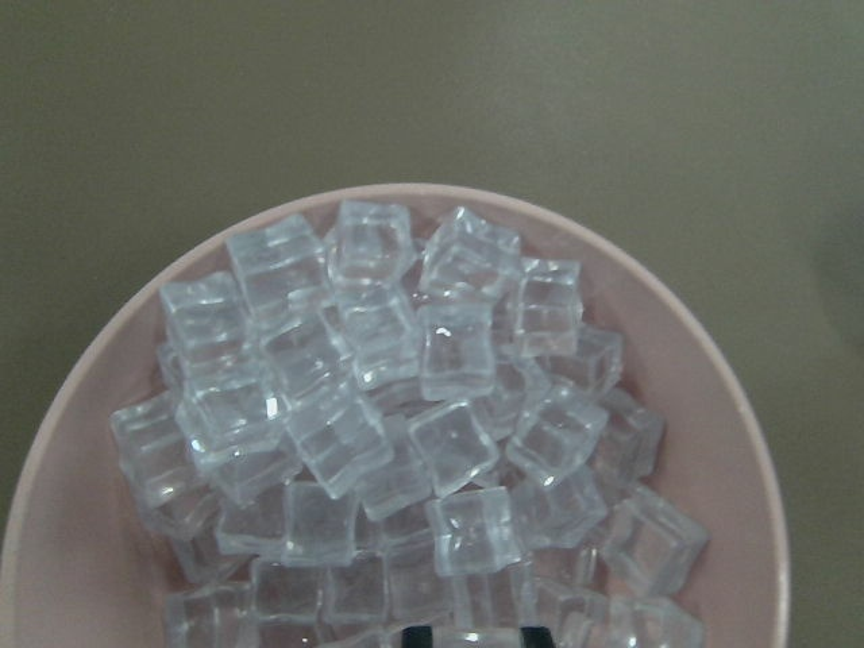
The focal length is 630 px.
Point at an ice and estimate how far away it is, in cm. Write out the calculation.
Position in the image: (652, 546)
Edge pixels: (624, 578), (676, 508)
Size in pixels = √((676 - 624)² + (578 - 508)²) = 87 px
Real size ≈ 2.8 cm
Distance from the camera = focal length · real size / size in pixels = 630 · 2.8 / 87 = 20.3 cm
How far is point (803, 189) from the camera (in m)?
0.304
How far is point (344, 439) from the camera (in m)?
0.184
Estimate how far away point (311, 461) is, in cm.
18.2
